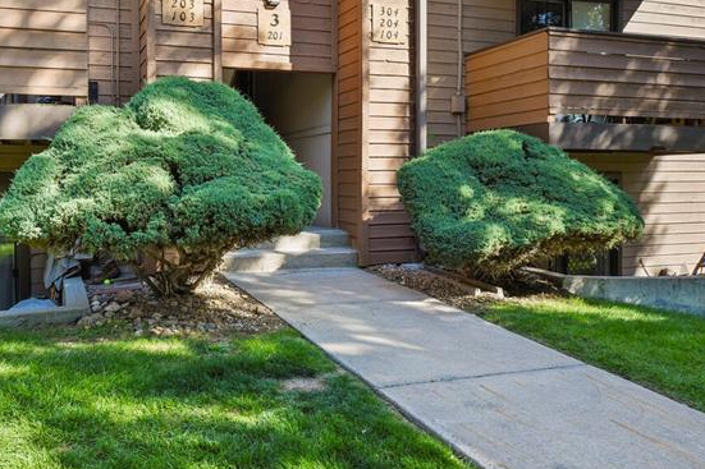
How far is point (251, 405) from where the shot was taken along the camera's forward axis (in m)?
3.26

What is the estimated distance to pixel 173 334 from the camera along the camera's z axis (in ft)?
14.5

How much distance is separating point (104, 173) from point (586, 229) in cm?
445

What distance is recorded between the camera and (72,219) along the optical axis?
3972 millimetres

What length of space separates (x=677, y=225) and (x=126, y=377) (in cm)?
990

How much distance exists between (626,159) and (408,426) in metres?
8.25

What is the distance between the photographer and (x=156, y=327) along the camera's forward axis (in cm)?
450

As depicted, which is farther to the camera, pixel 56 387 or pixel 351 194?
pixel 351 194

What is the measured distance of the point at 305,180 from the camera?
15.9 feet

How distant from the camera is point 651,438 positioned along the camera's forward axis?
3435mm

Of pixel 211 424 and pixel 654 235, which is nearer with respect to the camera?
pixel 211 424

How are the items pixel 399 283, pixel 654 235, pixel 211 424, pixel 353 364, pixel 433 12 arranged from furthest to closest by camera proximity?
pixel 654 235, pixel 433 12, pixel 399 283, pixel 353 364, pixel 211 424

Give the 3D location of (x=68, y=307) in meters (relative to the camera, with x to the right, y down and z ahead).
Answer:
(-2.39, 0.62, 4.65)

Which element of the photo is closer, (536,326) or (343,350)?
(343,350)

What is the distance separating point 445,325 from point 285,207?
170 centimetres

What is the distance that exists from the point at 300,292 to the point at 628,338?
2737mm

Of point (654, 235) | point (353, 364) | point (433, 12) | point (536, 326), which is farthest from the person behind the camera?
point (654, 235)

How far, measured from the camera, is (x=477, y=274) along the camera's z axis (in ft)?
21.7

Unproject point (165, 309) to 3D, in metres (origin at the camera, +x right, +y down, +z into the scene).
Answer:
(-1.63, 0.65, 4.95)

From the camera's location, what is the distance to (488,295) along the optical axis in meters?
6.28

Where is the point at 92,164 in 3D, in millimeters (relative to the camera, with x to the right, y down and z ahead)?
(-2044, -542, 4269)

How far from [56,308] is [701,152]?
921cm

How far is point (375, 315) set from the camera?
5271 millimetres
